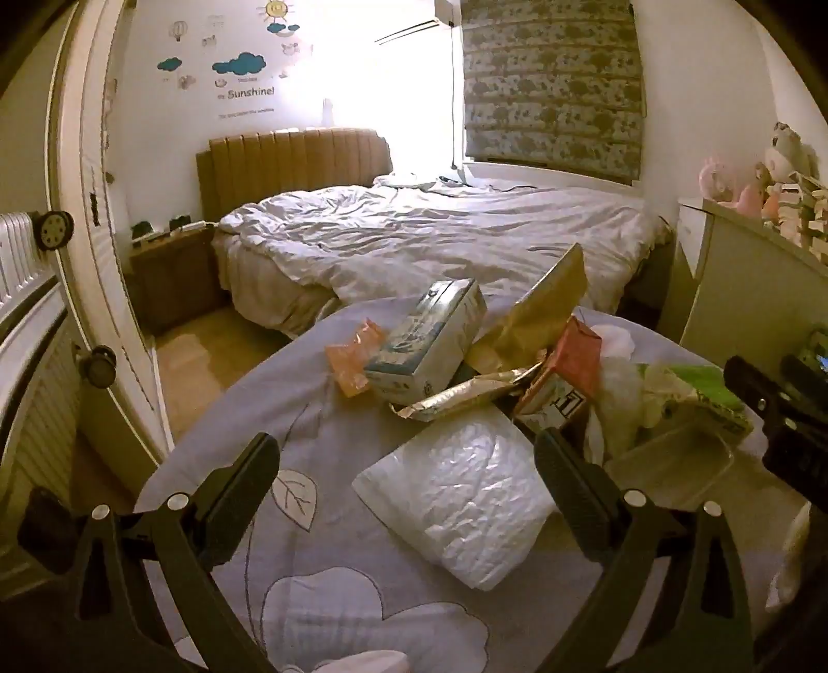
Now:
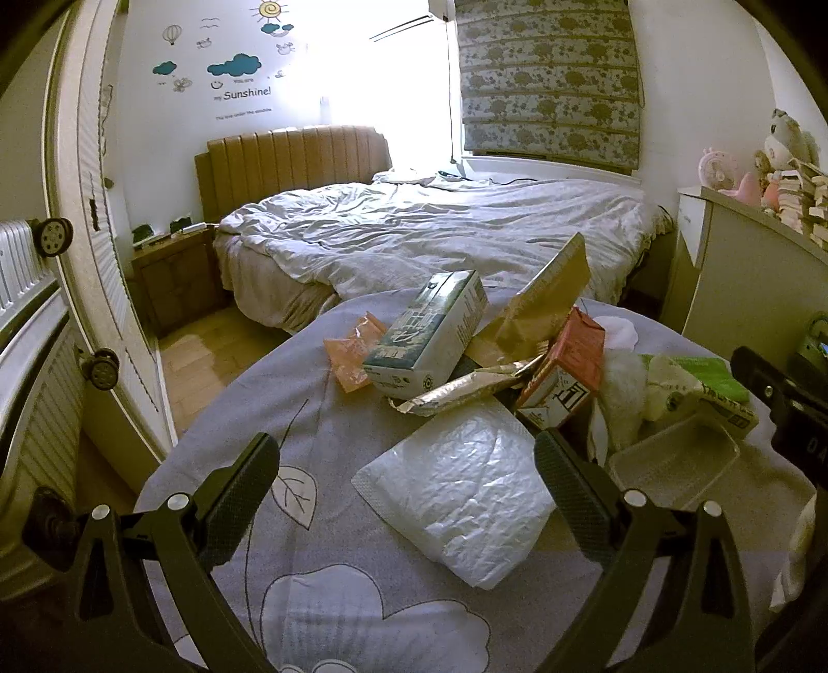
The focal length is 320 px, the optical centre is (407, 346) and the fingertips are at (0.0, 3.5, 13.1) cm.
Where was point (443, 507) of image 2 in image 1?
[443, 510]
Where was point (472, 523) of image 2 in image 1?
[471, 526]
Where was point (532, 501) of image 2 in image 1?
[529, 505]
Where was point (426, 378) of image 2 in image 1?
[426, 384]
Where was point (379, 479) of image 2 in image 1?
[379, 483]
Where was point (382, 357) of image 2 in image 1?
[383, 363]
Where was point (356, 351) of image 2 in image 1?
[357, 357]
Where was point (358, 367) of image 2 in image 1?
[359, 372]
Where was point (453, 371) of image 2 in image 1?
[453, 378]
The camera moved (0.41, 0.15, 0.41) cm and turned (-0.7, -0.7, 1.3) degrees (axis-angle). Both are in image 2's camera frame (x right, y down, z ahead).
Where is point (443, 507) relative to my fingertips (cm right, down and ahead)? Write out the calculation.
Same point in image 1: (443, 510)
Lens distortion: too large to triangulate
Estimated depth ≈ 15.4 cm
Right of the camera ≈ 2.0 cm
Down from the camera ≈ 8.5 cm
From the fingertips = (right, down, depth) - fingertips = (2.0, 8.5, 15.4) - (0.0, 3.5, 13.1) = (2.0, 5.0, 2.3) cm
If I closed now, would that point be between the fingertips? no
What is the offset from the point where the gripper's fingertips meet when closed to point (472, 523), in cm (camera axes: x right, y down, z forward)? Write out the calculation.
Same point in image 1: (471, 526)
Lens distortion: too large to triangulate
Estimated depth ≈ 14.3 cm
Right of the camera ≈ 3.3 cm
Down from the camera ≈ 9.1 cm
From the fingertips = (right, down, depth) - fingertips = (3.3, 9.1, 14.3) - (0.0, 3.5, 13.1) = (3.3, 5.6, 1.2) cm
If I closed now, would that point be between the fingertips? no
